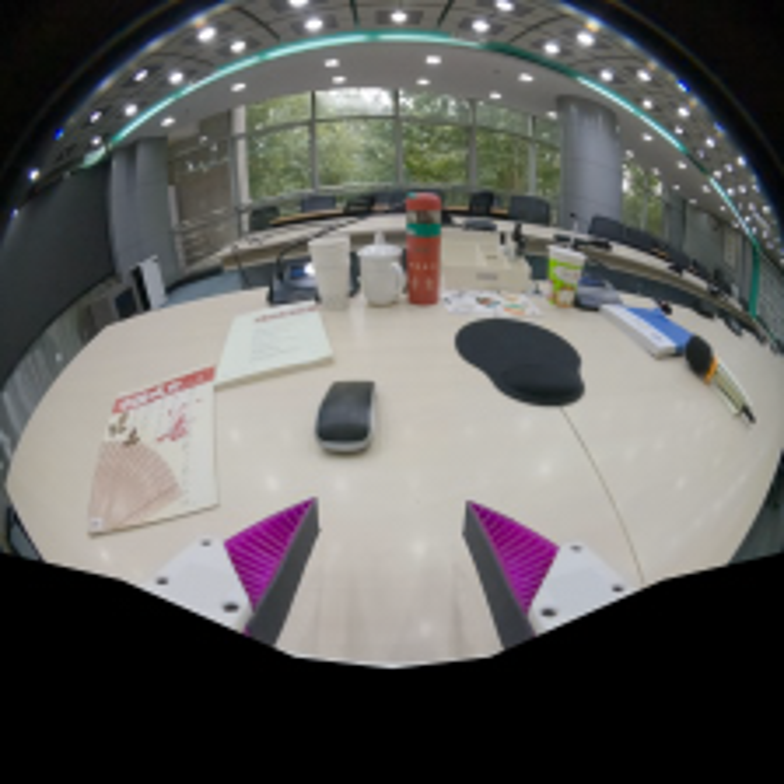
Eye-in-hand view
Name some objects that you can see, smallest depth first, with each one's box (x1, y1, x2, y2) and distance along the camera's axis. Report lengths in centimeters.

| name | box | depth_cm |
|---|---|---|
| magazine with fan picture | [88, 368, 217, 532] | 29.6 |
| black mouse pad | [455, 318, 584, 406] | 39.5 |
| red bottle | [406, 192, 441, 304] | 48.4 |
| white notebook | [214, 301, 332, 388] | 48.6 |
| white paper cup | [308, 234, 350, 312] | 51.6 |
| green and white cup | [550, 245, 584, 308] | 52.3 |
| white mug | [357, 234, 406, 304] | 55.2 |
| beige box | [441, 231, 532, 294] | 67.4 |
| black office chair | [343, 192, 374, 214] | 242.1 |
| black office chair | [469, 189, 494, 217] | 260.1 |
| black office chair | [588, 217, 626, 242] | 260.9 |
| black office chair | [508, 196, 550, 224] | 262.2 |
| black office chair | [301, 196, 336, 214] | 369.4 |
| black office chair | [248, 206, 280, 231] | 393.6 |

